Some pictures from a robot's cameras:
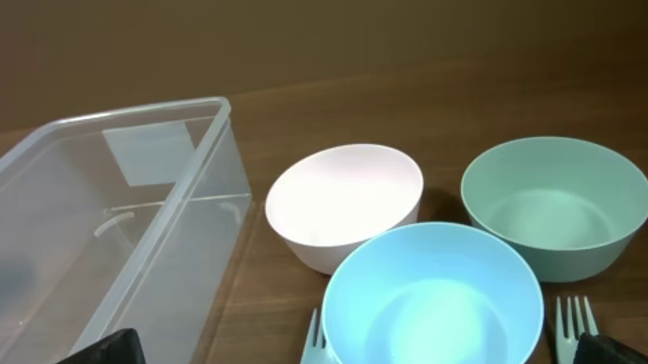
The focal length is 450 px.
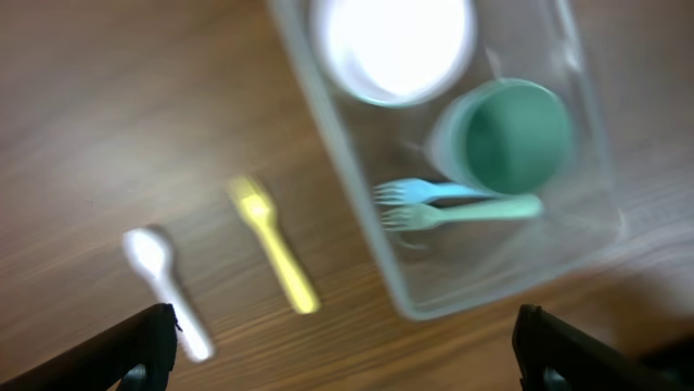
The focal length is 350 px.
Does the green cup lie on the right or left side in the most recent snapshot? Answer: right
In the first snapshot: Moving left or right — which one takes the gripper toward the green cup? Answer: right
